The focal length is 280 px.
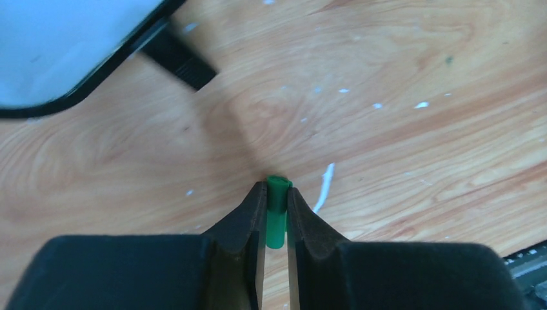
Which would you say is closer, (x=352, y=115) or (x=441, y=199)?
(x=352, y=115)

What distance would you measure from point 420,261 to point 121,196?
0.476 ft

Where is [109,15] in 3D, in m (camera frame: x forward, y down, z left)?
(0.083, -0.043, 0.051)

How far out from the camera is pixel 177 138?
136 mm

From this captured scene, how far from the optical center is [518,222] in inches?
7.63

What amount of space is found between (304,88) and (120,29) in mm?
81

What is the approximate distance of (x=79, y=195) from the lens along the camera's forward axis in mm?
137

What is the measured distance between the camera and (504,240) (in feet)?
0.648

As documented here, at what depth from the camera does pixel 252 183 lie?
0.150 meters

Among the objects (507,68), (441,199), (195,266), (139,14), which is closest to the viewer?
(195,266)

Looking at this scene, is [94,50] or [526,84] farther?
[526,84]

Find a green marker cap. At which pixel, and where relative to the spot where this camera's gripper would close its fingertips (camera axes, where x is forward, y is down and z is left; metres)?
[277, 213], offset (-0.002, 0.011, 0.000)

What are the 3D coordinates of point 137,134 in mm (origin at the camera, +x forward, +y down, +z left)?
(132, -11, 67)

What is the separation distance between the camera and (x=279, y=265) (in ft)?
0.563

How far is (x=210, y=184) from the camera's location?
0.480 ft

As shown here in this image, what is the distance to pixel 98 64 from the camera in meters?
0.092

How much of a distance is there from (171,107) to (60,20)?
57 millimetres

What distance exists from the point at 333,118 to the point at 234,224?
0.082 metres
